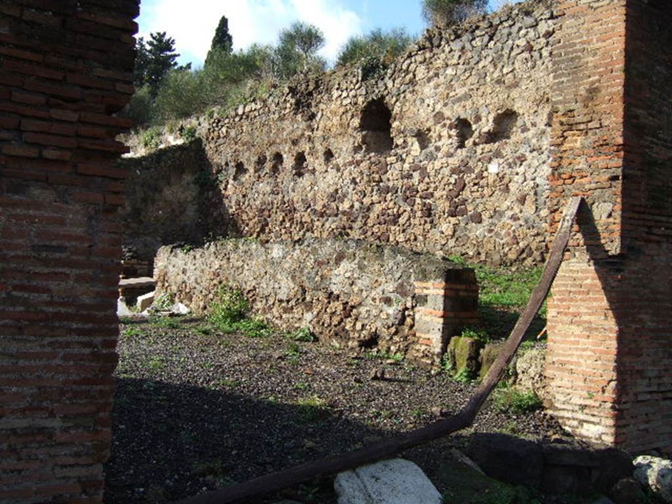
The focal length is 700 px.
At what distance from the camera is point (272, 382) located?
276 inches

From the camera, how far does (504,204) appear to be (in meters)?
11.8

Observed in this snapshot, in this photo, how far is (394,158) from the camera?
1395cm

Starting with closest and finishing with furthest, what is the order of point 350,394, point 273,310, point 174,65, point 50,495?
point 50,495 < point 350,394 < point 273,310 < point 174,65

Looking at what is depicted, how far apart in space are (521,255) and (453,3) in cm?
994

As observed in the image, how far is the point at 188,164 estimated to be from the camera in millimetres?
19016

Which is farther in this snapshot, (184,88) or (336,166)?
(184,88)

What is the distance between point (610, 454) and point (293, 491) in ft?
8.99

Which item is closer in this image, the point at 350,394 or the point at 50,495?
the point at 50,495

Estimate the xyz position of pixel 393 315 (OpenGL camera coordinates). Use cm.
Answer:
(69, -77, -838)

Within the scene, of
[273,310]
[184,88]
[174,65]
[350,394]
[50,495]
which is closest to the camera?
[50,495]

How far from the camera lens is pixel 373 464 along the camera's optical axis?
16.3ft

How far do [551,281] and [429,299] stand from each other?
2.05 metres

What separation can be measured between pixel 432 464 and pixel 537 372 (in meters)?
1.91

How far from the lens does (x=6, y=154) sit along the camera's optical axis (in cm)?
338

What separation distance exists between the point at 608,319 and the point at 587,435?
1039 millimetres

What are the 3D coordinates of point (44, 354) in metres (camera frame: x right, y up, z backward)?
(-1.43, -0.50, -3.42)

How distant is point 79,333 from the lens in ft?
11.5

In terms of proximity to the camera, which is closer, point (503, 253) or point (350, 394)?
point (350, 394)

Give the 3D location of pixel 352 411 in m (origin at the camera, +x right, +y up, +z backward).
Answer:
(0.15, -1.43, -6.25)

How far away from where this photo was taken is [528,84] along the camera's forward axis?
11.6m

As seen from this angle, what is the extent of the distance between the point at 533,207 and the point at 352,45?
15373 mm

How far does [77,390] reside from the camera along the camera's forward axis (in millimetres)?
3490
